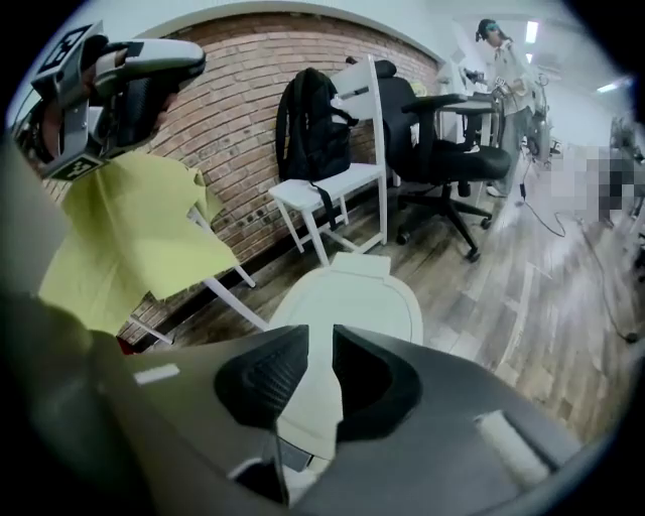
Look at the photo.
**which is deeper the spot at (408, 232) or the black office chair at (447, 152)
Tell me briefly.**
The spot at (408, 232) lies farther out.

**Depth of the white chair at (333, 182) from the viewer in cm? Tell me briefly.**
I'd say 52 cm.

**Where along the depth axis is the black backpack at (307, 127), counting from the camera in cm? Tell me briefly.**
I'd estimate 52 cm.

